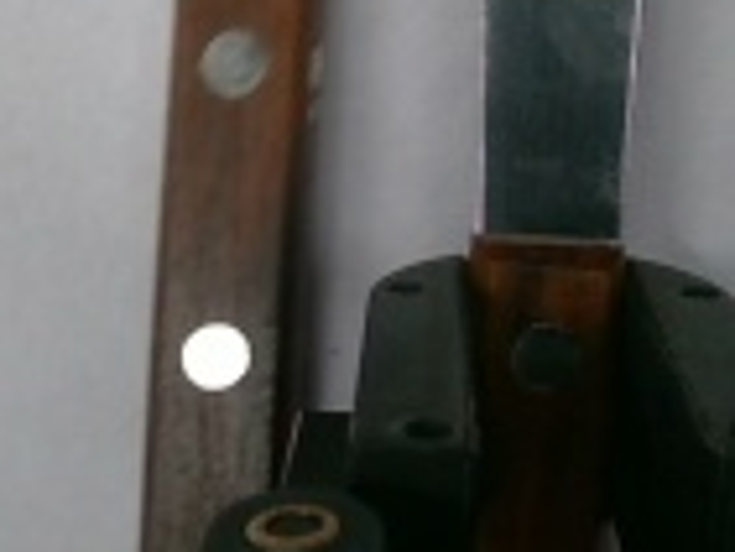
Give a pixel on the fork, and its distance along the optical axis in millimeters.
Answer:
(221, 242), 105 millimeters

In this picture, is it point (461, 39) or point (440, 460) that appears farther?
point (461, 39)

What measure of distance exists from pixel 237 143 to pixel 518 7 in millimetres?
31

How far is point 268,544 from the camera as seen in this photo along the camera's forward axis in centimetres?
6.6

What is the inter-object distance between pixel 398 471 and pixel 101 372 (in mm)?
55

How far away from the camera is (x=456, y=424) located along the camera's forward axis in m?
0.070

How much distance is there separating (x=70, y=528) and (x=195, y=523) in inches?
0.90

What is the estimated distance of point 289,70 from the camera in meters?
0.102

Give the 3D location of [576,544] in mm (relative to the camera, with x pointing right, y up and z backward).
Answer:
(16, -21, -88)

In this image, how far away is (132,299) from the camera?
0.115 meters

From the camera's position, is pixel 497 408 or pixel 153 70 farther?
pixel 153 70

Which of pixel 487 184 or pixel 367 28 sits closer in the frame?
pixel 487 184

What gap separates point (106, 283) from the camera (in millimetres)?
115

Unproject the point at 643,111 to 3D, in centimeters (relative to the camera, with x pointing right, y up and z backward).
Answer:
(2.6, 1.6, -10.6)

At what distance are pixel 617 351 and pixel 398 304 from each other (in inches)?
0.69

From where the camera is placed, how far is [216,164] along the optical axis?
104 millimetres

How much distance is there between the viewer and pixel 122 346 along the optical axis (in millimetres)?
115

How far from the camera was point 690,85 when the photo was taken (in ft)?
0.346
